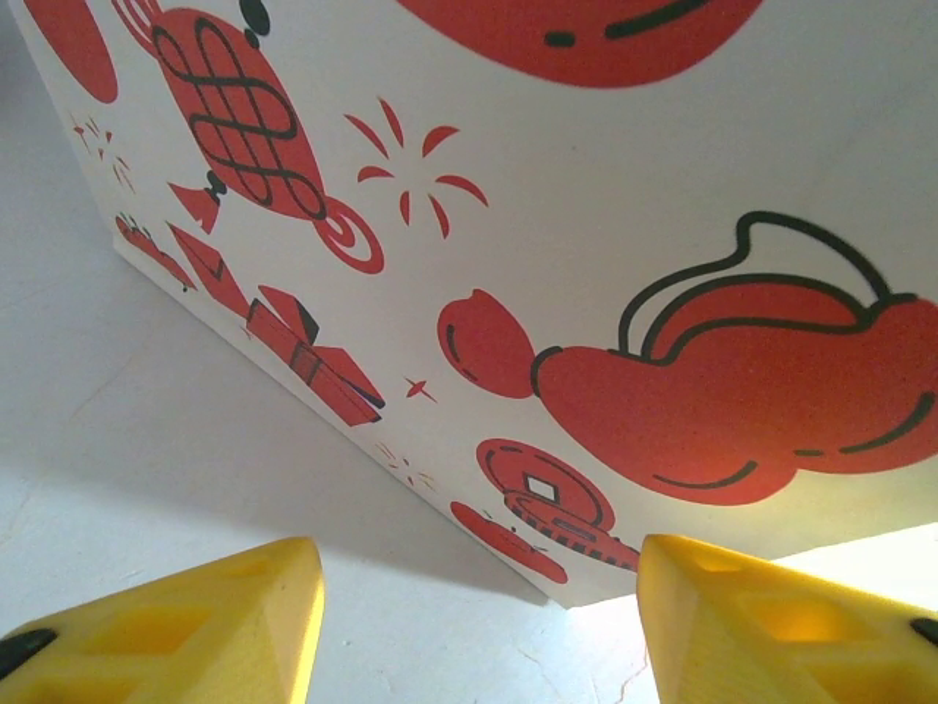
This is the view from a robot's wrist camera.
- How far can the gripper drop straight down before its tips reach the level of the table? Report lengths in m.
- 0.099m
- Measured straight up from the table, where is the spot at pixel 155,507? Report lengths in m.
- 0.000m
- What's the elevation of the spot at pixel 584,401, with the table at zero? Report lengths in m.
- 0.110m
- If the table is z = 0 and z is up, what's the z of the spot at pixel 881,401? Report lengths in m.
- 0.147m
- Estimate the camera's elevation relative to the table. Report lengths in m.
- 0.194m
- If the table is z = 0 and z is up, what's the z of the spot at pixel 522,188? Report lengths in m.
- 0.143m
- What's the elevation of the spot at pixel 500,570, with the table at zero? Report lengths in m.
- 0.000m
